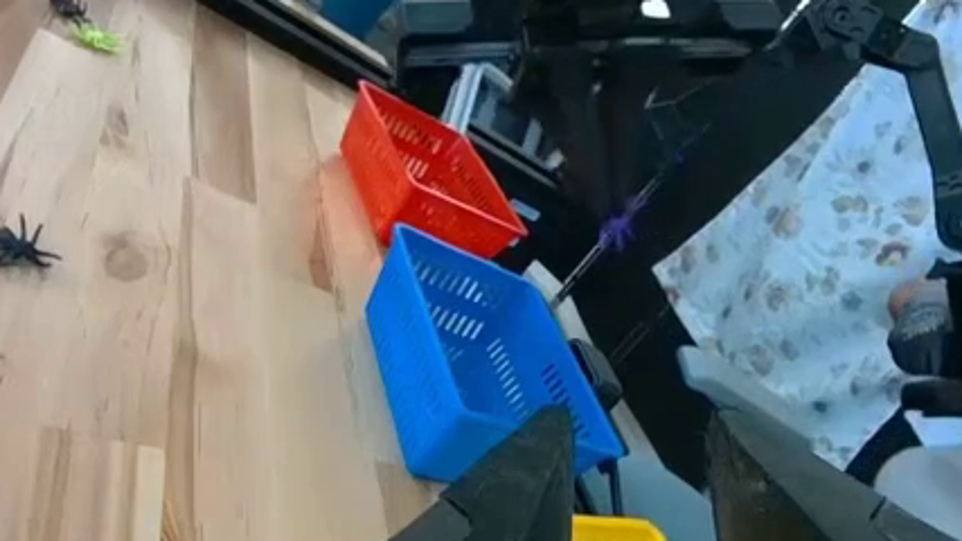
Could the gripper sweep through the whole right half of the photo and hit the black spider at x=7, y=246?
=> no
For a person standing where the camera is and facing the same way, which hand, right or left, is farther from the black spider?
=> right
